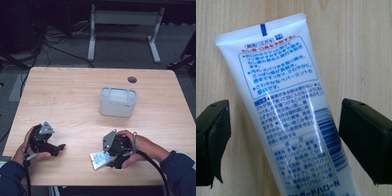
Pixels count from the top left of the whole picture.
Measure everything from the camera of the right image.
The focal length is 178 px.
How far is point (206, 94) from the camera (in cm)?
12.0
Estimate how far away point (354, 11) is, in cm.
13.0
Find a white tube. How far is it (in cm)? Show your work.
Location: (281, 82)
Opposite edges: (255, 125), (327, 103)
Size in pixels = √((327 - 255)² + (125 - 103)²) = 75 px
True size ≈ 4.1 cm
Depth = focal length × true size / size in pixels = 178 × 4.1 / 75 = 9.7 cm
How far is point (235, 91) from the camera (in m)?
0.121
